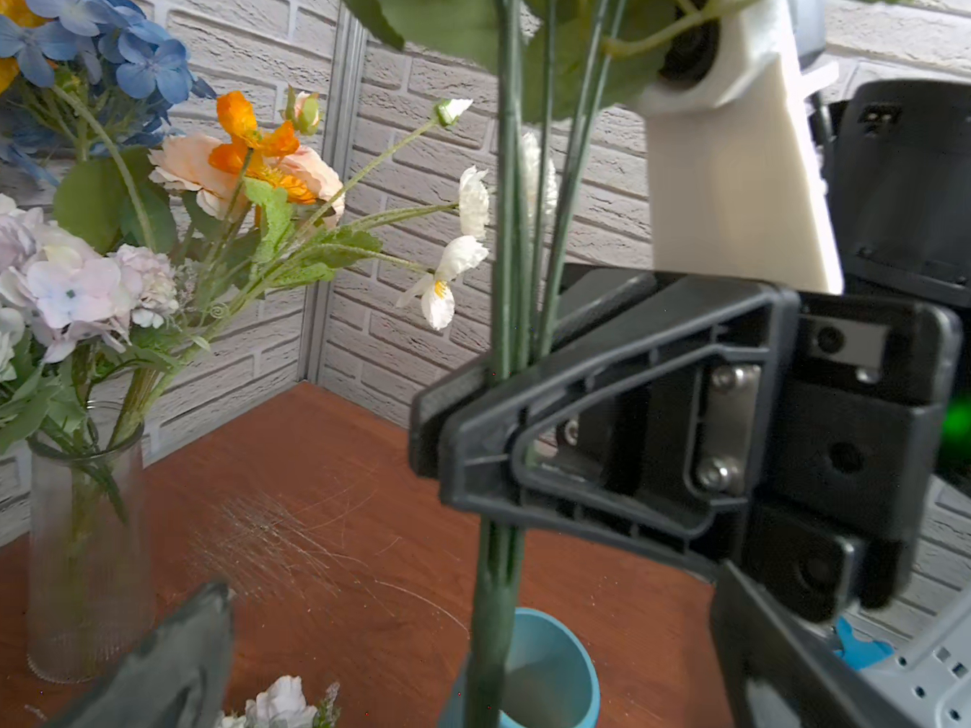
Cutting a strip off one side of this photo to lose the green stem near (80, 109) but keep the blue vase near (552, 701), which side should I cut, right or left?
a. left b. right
a. left

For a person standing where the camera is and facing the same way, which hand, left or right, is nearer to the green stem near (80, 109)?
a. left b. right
a. left

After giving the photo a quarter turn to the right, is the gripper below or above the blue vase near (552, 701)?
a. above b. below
a. above

